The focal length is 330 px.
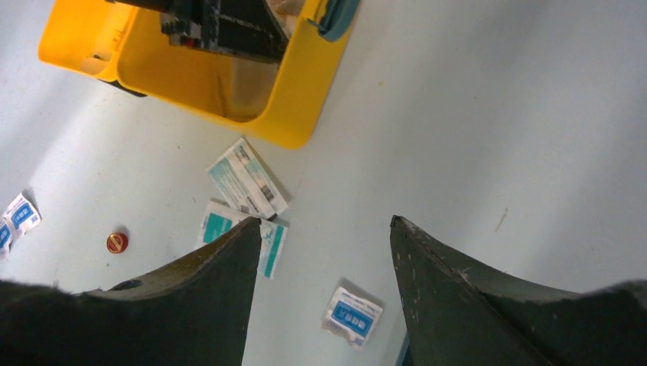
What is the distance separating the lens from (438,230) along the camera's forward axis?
0.33 metres

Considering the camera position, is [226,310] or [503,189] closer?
[226,310]

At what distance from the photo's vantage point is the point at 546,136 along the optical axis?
1.017 ft

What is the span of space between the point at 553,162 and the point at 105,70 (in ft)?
1.38

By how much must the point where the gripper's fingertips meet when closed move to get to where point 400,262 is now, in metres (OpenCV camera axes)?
(0.030, 0.013, -0.022)

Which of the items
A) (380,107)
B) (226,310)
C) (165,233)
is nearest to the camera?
(226,310)

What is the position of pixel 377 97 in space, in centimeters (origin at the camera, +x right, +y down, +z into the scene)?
(5.5, -9.4, 35.3)

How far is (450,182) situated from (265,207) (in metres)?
0.20

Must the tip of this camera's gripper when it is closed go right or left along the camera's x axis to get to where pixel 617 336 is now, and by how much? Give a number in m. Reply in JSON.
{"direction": "right", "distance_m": 0.034}

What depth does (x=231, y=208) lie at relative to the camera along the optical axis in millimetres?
376

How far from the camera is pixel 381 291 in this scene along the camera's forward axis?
331mm

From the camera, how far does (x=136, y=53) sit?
0.29m

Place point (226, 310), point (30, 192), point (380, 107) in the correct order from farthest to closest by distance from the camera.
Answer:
1. point (30, 192)
2. point (380, 107)
3. point (226, 310)

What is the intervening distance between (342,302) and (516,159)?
0.729 ft

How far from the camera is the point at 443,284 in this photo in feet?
0.27

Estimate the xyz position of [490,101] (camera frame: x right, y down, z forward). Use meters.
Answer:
(0.164, -0.083, 0.325)

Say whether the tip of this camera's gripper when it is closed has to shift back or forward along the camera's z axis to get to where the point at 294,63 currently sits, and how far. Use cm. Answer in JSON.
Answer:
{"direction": "forward", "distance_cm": 10.9}

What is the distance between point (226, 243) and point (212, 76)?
0.33m

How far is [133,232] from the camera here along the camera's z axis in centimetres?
40.9

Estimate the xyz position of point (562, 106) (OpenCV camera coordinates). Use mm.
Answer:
(225, -74, 309)

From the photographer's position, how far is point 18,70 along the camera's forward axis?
0.48 meters

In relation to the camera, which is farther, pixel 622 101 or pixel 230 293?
pixel 622 101

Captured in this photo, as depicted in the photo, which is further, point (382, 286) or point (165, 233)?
point (165, 233)

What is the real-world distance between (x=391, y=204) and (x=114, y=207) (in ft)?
1.14

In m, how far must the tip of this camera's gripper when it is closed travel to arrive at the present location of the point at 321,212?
0.20

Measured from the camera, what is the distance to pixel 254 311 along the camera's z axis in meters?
0.36
